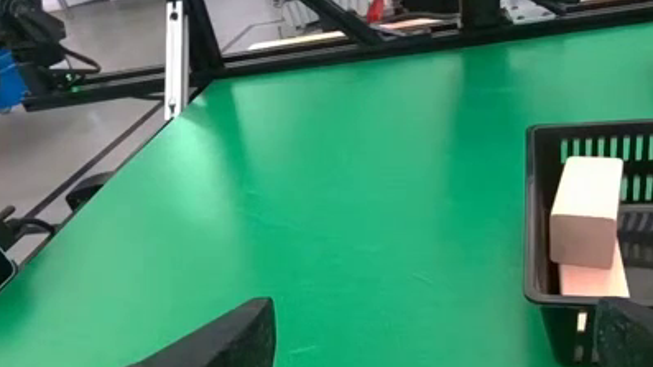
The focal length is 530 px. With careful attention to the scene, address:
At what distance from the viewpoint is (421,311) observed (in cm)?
26.7

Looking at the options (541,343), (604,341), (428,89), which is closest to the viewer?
(604,341)

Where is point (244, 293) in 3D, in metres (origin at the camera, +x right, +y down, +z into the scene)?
(-0.047, 0.065, 0.312)

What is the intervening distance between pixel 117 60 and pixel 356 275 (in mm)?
3704

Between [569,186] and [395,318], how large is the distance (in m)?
0.11

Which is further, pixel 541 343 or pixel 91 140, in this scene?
pixel 91 140

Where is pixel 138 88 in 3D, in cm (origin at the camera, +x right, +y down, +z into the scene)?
(-25.1, -12.7, 76.0)

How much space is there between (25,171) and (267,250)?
3.18 metres

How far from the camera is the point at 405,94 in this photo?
0.54 meters

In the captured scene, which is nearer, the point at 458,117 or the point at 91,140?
the point at 458,117

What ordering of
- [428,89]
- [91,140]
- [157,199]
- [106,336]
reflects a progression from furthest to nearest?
[91,140]
[428,89]
[157,199]
[106,336]

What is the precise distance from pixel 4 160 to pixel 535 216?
3647mm

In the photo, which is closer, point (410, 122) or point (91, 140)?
point (410, 122)

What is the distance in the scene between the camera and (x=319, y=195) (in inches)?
15.55

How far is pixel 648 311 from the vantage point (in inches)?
3.47

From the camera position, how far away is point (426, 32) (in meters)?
0.65

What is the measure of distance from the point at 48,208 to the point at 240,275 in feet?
8.73

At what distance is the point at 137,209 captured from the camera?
1.433 ft

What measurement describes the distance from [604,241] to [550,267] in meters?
0.03

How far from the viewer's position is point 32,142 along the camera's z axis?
137.52 inches

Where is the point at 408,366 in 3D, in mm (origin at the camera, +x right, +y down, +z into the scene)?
(38, 85, 238)

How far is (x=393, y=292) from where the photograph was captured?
0.935 feet

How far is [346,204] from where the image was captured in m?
0.38
